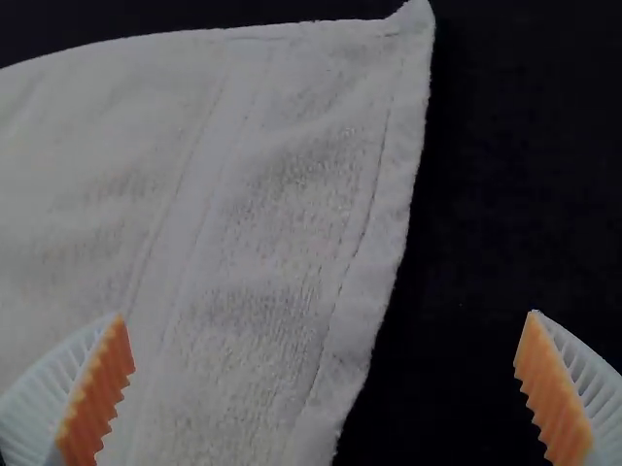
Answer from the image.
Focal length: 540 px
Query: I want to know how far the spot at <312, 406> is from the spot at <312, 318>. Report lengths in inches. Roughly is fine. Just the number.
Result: 1
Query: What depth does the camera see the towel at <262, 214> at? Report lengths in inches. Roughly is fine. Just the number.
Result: 7
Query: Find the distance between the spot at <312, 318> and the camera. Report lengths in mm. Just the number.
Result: 157
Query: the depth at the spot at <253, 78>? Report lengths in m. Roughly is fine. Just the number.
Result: 0.21
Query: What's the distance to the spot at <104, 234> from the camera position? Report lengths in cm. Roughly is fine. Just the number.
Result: 20
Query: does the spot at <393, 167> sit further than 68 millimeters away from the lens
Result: yes
